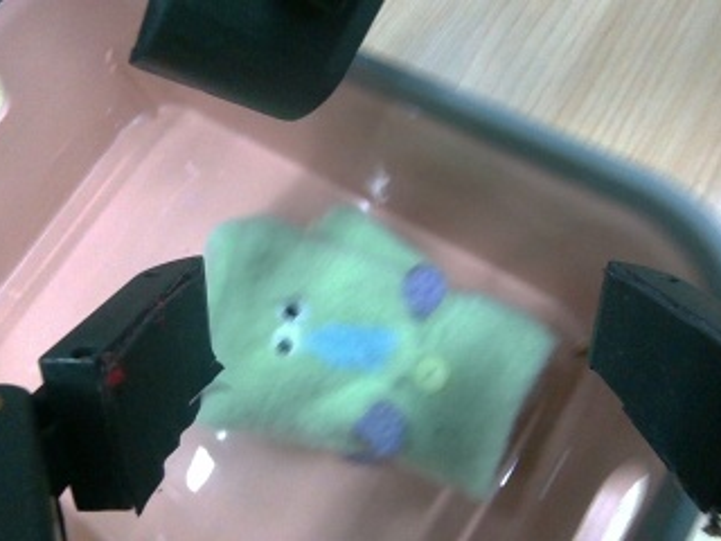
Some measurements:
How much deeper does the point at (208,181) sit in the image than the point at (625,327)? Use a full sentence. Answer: Compared with the point at (625,327), the point at (208,181) is farther from the lens by 0.14 metres.
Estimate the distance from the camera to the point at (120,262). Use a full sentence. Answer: In camera coordinates, the point at (120,262) has a depth of 0.23 metres.
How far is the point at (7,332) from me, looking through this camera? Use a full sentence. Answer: The range from the camera to the point at (7,332) is 0.23 metres.
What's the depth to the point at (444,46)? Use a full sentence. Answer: From the viewpoint of this photo, the point at (444,46) is 0.23 metres away.
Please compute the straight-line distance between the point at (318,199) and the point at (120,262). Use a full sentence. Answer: distance from the point at (318,199) to the point at (120,262) is roughly 0.10 metres
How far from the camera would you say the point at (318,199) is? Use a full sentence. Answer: By my estimate, the point at (318,199) is 0.22 metres from the camera.
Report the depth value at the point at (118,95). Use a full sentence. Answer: In camera coordinates, the point at (118,95) has a depth of 0.23 metres.
